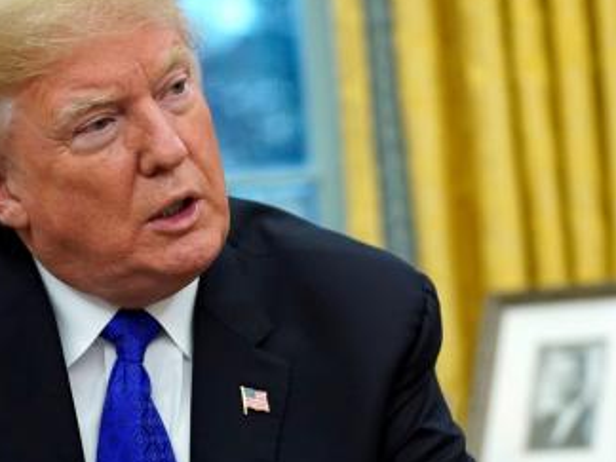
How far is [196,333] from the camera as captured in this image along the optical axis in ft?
6.98

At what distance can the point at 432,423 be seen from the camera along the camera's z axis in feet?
6.99

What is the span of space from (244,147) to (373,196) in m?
0.43

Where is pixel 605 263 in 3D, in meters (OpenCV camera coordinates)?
(0.52, 0.06, 3.76)

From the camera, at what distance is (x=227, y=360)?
6.91ft

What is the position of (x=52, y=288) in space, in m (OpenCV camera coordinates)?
(-0.26, 0.06, 2.16)

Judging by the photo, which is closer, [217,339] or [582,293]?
[217,339]

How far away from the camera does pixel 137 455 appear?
2.03 metres

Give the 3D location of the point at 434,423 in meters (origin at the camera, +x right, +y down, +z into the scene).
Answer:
(0.13, 0.19, 2.13)

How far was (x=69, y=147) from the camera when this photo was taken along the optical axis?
2.10 m

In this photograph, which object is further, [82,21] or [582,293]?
[582,293]

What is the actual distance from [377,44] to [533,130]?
309 millimetres

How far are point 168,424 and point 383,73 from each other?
174cm

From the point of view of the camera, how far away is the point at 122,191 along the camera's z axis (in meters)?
2.08

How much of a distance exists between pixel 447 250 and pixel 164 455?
5.69 ft

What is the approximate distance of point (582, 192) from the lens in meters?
3.73

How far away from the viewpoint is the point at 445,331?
3.71 m

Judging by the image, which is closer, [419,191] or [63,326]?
[63,326]

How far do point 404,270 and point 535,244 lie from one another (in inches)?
61.3

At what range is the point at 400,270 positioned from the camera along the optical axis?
7.30ft

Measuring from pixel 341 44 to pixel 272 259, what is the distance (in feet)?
5.07
